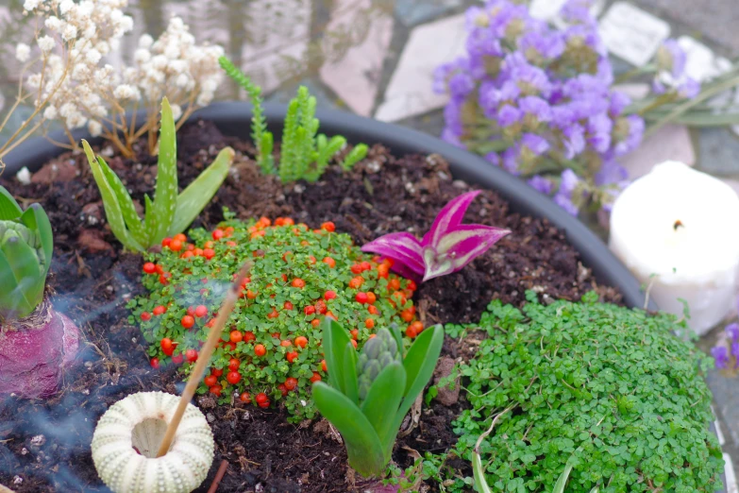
(1) Estimate the distance from the camera to the hyacinth sprout at <374, 388>.
Solution: 46.6 cm.
(2) In this picture, how far from the camera is the purple striped tradescantia leaf at <439, 244>?
Solution: 59.0 cm.
(3) Which is nearest the camera out of the moss mound with orange berries and the thin wooden stick at <204, 358>?
Solution: The thin wooden stick.
(4) Camera-to-sea urchin shell range?
Solution: 49.7 cm.
(5) Could you estimate how much farther the spot at pixel <335, 45> is from the camera than the planter rim at <396, 144>?
Solution: 12.5 cm.
(6) whats closer to the camera the spot at pixel <311, 369> or the spot at pixel <595, 101>
Solution: The spot at pixel <311, 369>.
(7) What distance separates the spot at pixel <329, 406> from the camera?
Solution: 45.8 cm.
(8) Q: distance between the moss mound with orange berries at <267, 306> and the sea urchin shell at <142, 442>?
Solution: 8.9 cm.
